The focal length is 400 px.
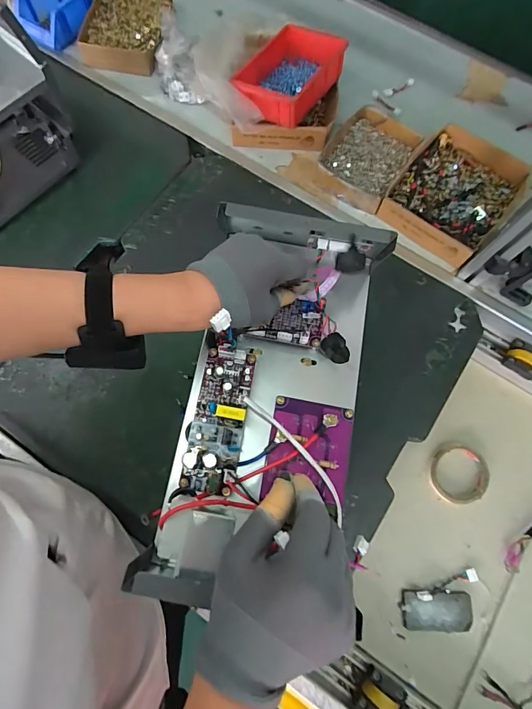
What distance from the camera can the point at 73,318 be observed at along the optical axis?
31.5 cm

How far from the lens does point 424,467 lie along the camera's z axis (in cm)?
69.0

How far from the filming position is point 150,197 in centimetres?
73.1

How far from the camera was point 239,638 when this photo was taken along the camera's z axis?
25.2cm

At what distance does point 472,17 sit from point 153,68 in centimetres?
80.7

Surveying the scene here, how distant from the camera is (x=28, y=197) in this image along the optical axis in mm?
688

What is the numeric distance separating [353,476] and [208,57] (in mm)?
798

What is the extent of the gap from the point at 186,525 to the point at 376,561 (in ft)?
1.452

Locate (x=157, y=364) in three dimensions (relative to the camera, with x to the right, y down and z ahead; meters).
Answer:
(-0.168, 0.016, 0.617)

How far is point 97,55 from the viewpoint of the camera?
79.1 centimetres

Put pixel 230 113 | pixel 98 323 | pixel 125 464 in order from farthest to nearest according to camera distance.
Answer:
pixel 230 113
pixel 125 464
pixel 98 323

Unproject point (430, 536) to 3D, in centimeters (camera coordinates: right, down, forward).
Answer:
(26.5, 29.4, 67.0)

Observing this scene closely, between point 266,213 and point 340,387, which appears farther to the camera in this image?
point 340,387

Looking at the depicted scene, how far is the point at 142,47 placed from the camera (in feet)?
2.558

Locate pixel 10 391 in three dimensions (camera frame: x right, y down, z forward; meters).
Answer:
(-0.393, 0.056, 0.606)

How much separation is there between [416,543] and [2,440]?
0.664m

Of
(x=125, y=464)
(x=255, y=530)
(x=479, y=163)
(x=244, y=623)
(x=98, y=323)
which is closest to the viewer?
(x=244, y=623)

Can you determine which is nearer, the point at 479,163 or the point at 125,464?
the point at 125,464

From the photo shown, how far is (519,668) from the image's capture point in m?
0.632

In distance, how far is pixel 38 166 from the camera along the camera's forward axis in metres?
0.693

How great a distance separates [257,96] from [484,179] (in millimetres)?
443

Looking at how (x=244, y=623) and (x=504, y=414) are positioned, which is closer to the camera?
(x=244, y=623)

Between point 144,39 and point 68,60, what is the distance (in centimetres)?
16.7
